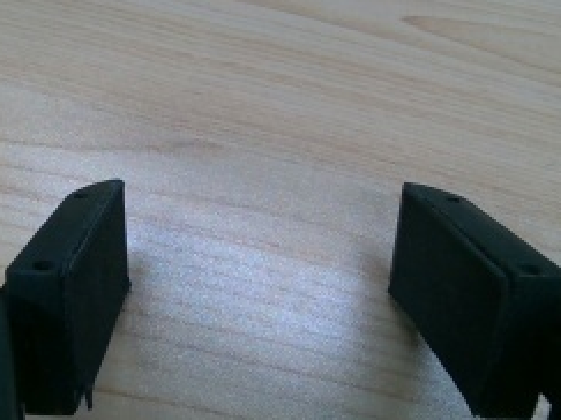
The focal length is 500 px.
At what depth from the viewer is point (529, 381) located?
0.071 m

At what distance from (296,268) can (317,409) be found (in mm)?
28

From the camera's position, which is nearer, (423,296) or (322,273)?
(423,296)

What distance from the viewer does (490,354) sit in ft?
0.230

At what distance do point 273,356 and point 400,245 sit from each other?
33 millimetres

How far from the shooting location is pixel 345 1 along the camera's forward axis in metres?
0.154

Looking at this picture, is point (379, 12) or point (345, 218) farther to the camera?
point (379, 12)

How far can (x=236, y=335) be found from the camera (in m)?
0.103

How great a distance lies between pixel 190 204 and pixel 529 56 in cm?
10.7

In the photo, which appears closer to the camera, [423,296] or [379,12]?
[423,296]

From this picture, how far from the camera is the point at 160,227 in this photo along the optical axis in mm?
112

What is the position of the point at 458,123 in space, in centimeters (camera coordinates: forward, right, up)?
(13.6, 4.6, 2.3)

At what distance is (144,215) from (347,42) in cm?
7.8

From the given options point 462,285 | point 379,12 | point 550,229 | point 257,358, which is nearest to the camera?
point 462,285

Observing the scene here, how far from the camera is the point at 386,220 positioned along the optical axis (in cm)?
12.0

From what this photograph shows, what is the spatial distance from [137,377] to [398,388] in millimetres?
51

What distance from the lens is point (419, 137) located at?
5.20 inches

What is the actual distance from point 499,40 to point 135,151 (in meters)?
0.110

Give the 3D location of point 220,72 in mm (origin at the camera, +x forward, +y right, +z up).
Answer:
(136, -17, 38)

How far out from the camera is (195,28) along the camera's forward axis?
14.3 cm

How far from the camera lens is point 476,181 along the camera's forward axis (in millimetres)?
127

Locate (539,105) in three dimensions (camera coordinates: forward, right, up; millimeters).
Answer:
(142, 68, 28)

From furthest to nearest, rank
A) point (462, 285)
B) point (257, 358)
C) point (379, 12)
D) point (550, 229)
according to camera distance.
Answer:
1. point (379, 12)
2. point (550, 229)
3. point (257, 358)
4. point (462, 285)
